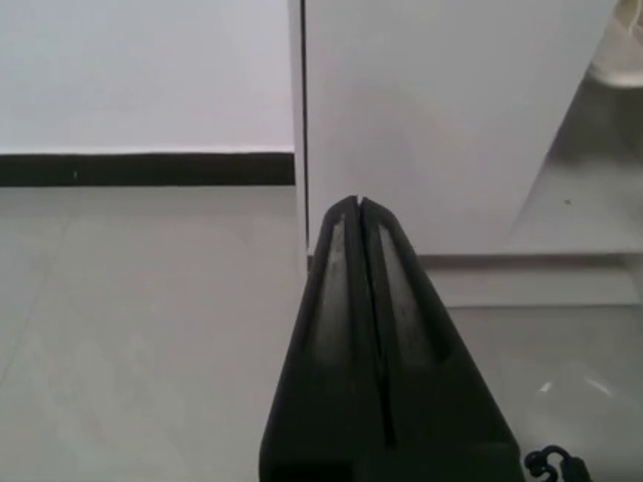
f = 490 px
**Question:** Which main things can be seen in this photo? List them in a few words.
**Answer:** Black gripper, white cabinet, floor, wall, dark baseboard

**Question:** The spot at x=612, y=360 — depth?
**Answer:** It's 639 millimetres away.

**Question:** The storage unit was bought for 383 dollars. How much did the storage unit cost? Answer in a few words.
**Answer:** 383 dollars

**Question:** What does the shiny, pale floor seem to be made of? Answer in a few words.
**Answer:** Glossy tile

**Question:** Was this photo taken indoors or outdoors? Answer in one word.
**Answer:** Indoors

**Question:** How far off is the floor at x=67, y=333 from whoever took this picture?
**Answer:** Depth: 643 millimetres.

